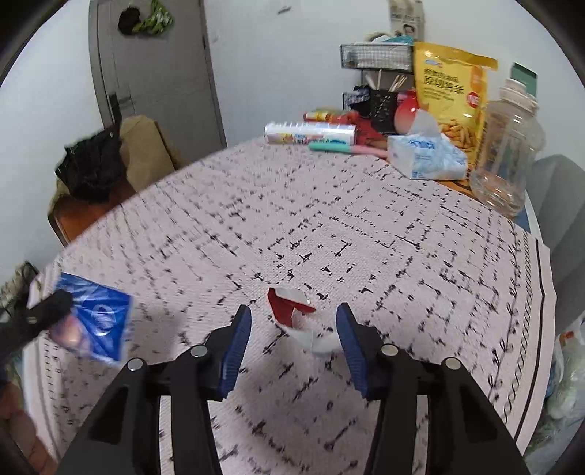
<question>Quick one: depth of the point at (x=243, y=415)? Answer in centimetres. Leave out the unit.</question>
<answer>11.9</answer>
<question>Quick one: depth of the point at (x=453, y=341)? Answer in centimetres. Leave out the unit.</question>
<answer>13.7</answer>
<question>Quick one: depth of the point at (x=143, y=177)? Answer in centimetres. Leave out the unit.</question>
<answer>50.4</answer>
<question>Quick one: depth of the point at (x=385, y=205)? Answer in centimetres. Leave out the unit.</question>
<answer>27.0</answer>
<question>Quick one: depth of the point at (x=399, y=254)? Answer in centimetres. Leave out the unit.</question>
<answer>20.9</answer>
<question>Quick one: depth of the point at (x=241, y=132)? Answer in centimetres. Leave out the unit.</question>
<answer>144.1</answer>
